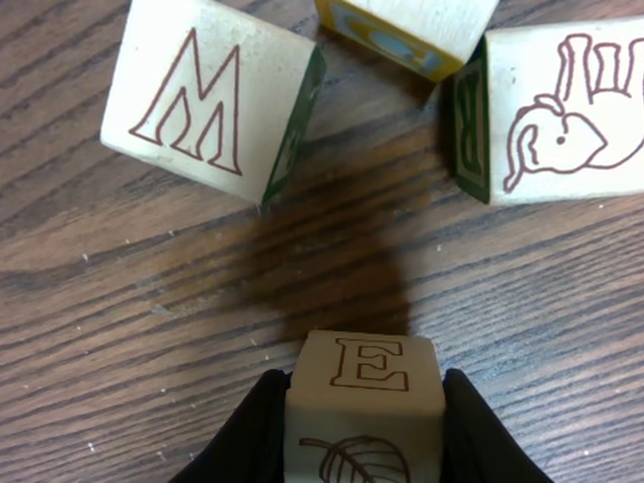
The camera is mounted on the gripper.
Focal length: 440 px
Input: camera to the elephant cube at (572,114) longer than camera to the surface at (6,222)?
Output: No.
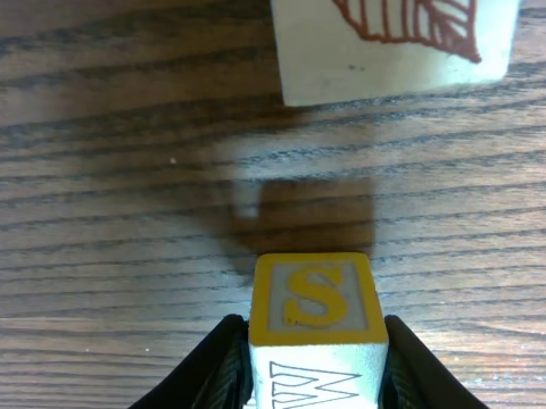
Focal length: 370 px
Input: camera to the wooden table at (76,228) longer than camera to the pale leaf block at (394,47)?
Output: Yes.
